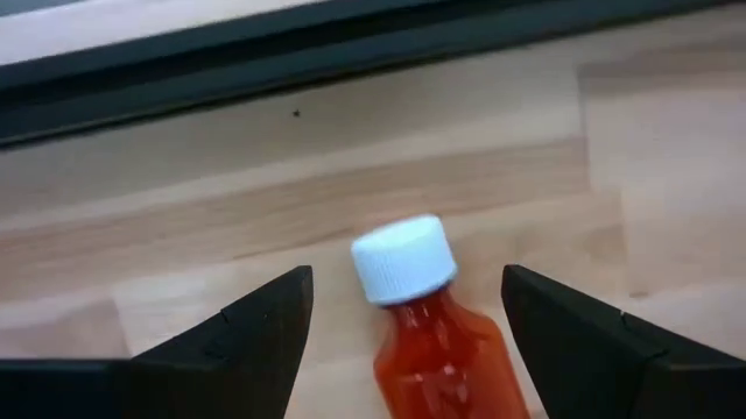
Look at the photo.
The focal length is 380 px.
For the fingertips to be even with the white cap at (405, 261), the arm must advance 8 millimetres.
